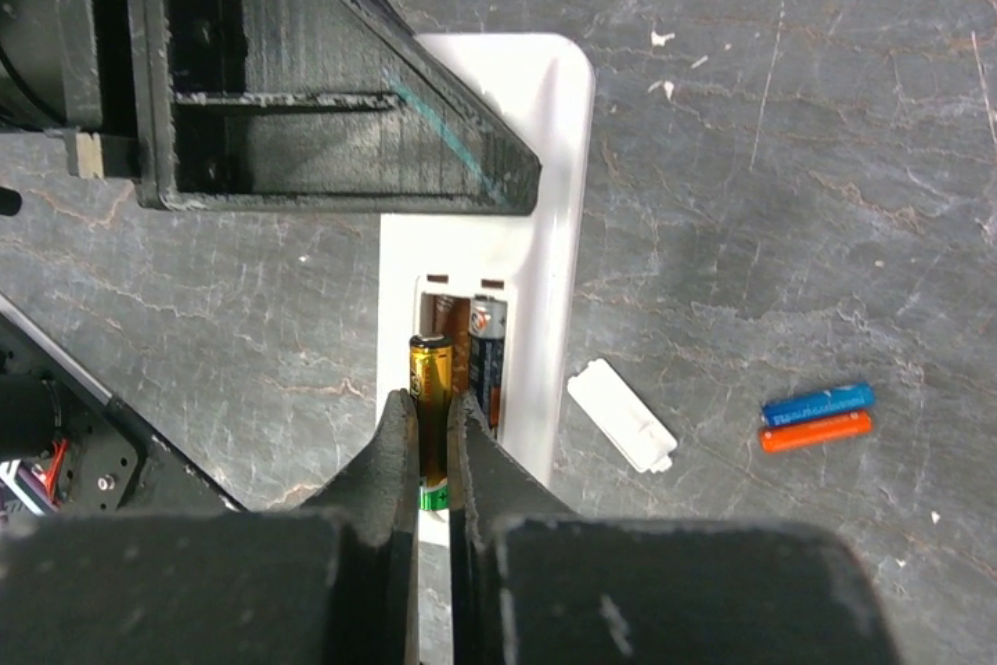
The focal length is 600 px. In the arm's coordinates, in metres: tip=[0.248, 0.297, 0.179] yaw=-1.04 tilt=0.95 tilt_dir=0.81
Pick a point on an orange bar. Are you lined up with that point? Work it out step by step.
Orange bar: at (841, 426)
Where the gripper would land if lowered vertically: (563, 370)
Gap right in the image ≈ 0.120 m
Gap up in the image ≈ -0.021 m
Image right, in the arm's axes = (cos(yaw), sin(yaw)) = (cos(-1.04), sin(-1.04)) = (0.506, -0.862)
Image up, in the arm's axes = (-sin(yaw), cos(yaw)) = (0.862, 0.506)
Move = gap right × image right + gap up × image up = 0.120 × (0.506, -0.862) + (-0.021) × (0.862, 0.506) = (0.043, -0.114) m
Goal = tip + move = (0.248, 0.297) + (0.043, -0.114) = (0.291, 0.183) m
Length of the move = √(0.043² + (-0.114)²) = 0.122 m
Lined up (within 0.02 m)? 0.122 ≥ 0.02, so no
